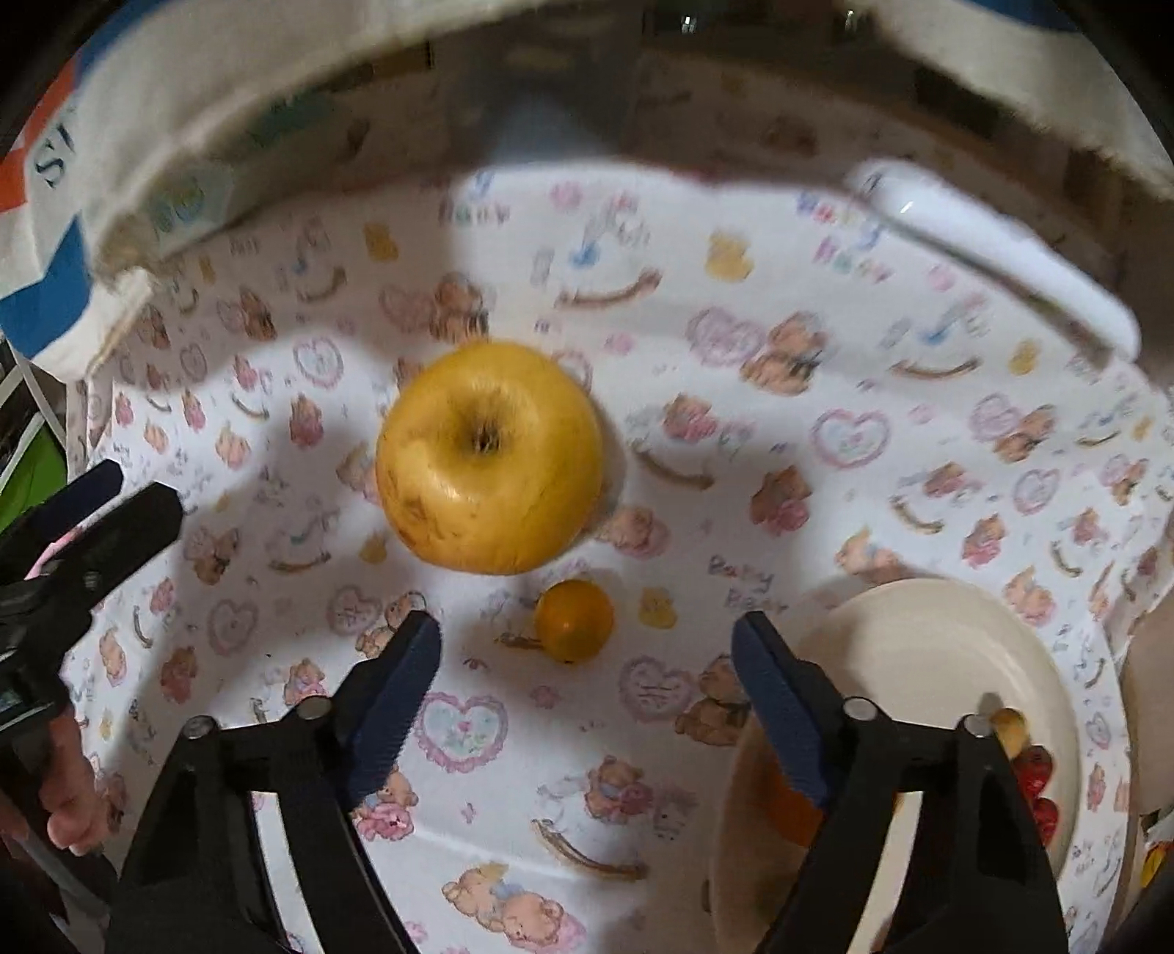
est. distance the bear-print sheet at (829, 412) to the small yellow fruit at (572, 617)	13.0 cm
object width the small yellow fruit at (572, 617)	2.8 cm
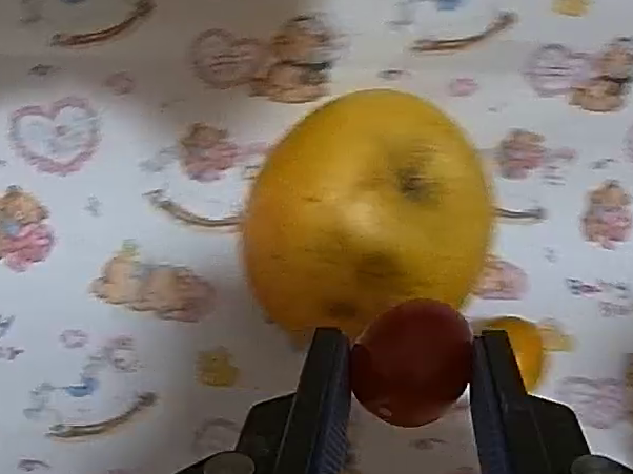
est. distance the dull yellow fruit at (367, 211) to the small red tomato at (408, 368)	7.8 cm
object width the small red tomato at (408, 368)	2.2 cm
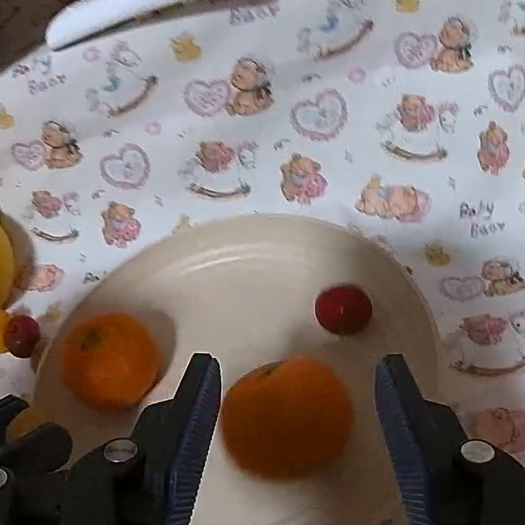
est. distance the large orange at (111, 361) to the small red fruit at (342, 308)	10.9 cm
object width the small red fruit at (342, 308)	2.7 cm
